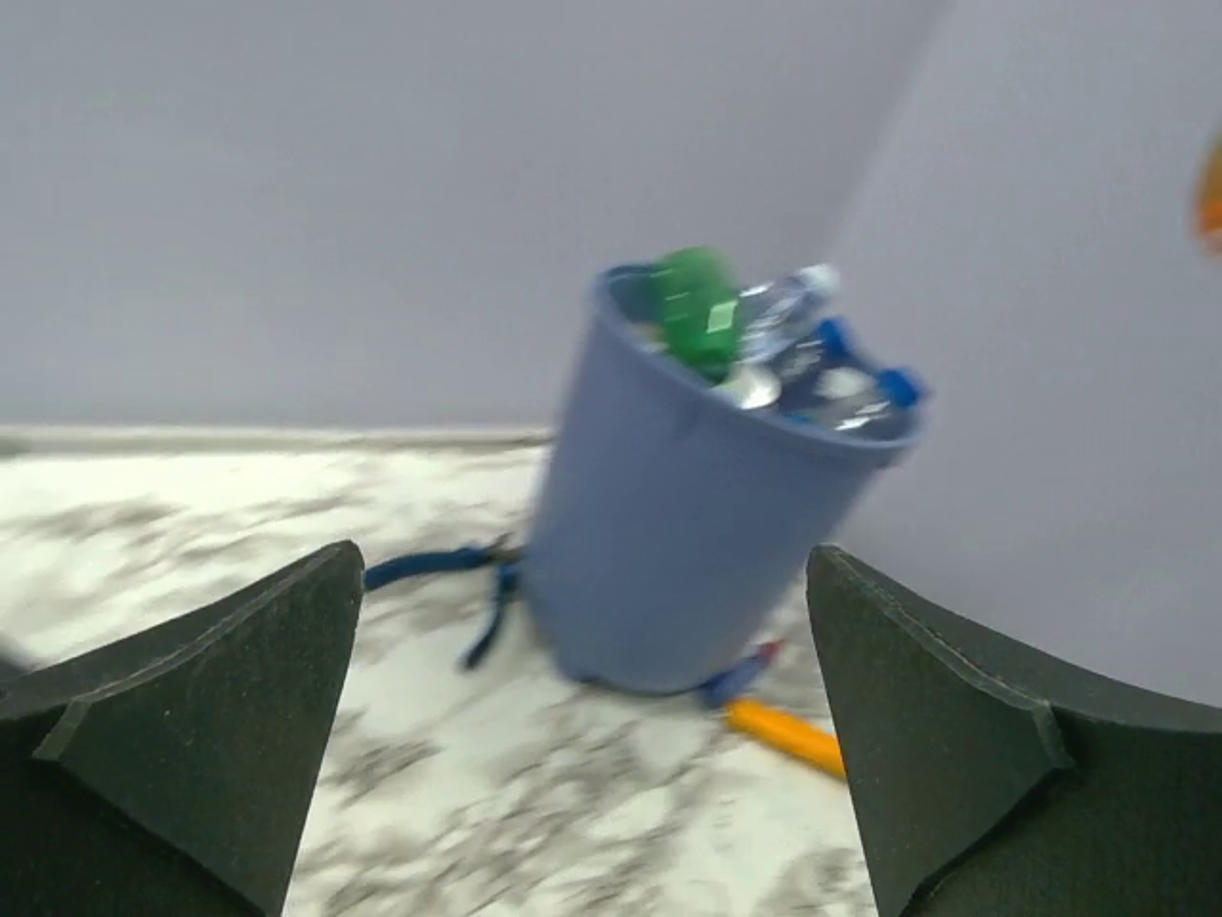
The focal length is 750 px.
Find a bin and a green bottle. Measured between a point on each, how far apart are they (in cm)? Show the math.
Bin: pixel (684, 505), depth ~ 45.7 cm
Green bottle: pixel (697, 291), depth ~ 49.9 cm
Gap in the image plane ~ 14.1 cm
Depth gap = 49.9 - 45.7 = 4.2 cm
Distance = sqrt(gap in the image plane**2 + depth gap**2) = sqrt(14.1**2 + 4.2**2) = 14.7 cm
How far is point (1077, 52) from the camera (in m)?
0.713
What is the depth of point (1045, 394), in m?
0.745
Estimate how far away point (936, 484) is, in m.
0.835
